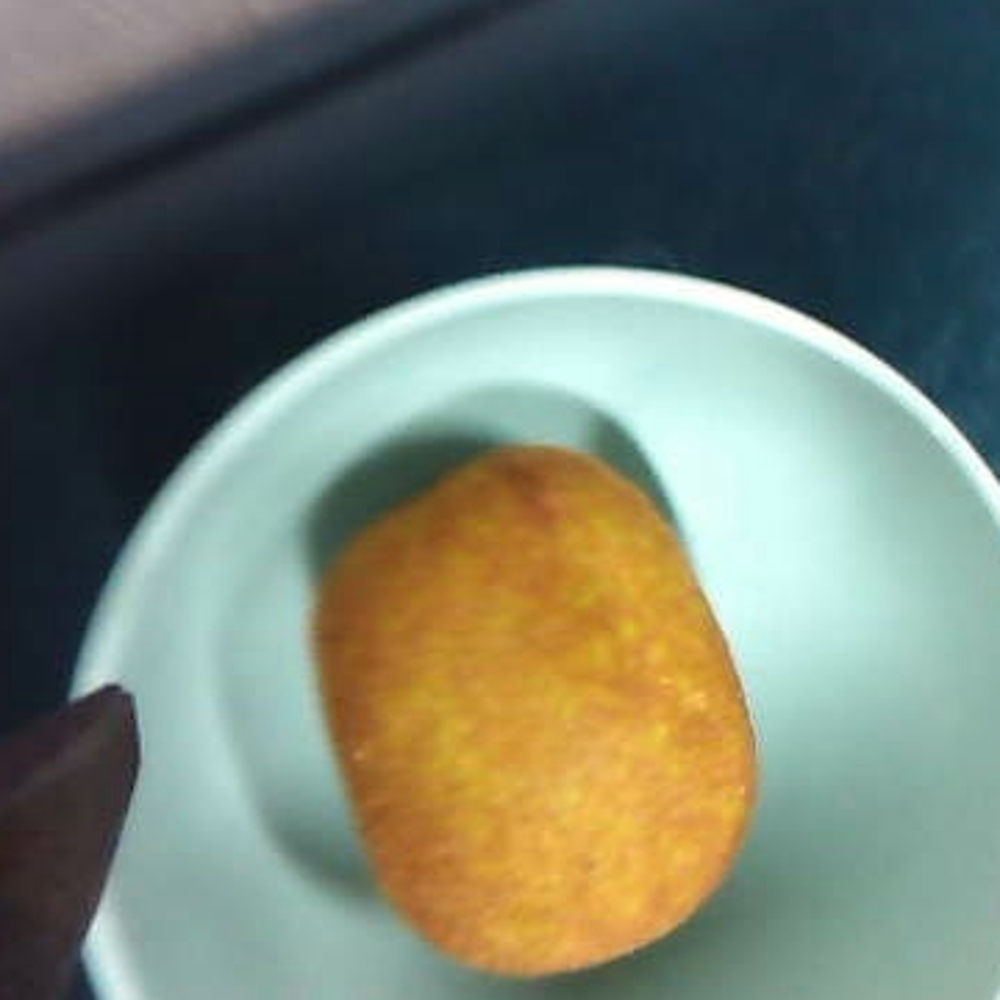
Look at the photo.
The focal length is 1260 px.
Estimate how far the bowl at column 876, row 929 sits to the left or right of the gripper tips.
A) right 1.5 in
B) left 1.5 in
A) right 1.5 in
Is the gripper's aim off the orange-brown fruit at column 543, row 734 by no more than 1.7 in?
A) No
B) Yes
B) Yes
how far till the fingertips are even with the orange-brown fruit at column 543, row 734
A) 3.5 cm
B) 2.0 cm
A) 3.5 cm
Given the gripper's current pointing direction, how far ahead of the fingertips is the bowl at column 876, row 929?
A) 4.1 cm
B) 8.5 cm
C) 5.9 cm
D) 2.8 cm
A) 4.1 cm
